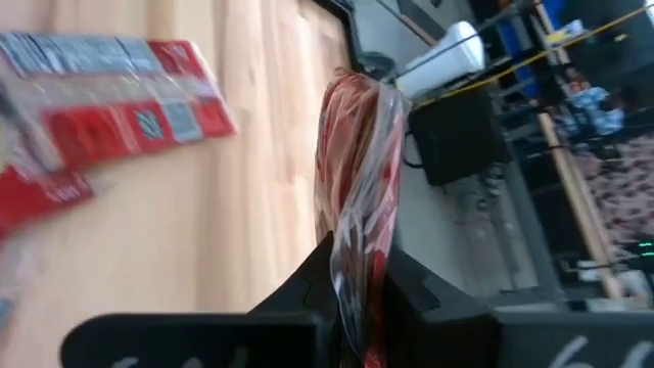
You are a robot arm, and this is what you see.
Is pixel column 485, row 245 in excess of 4 m from the lens? Answer yes or no.
No
When you look at this picture and think about how far things are from the camera, which would you say is nearer, pixel column 634, row 247 or pixel column 199, row 191?
pixel column 199, row 191
delta depth pixel column 398, row 62 vs pixel column 172, row 292? (in metres) Round it. Digits only.
2.5
i need the depth for pixel column 617, row 258
(in metres) Round it. Digits only.
2.1
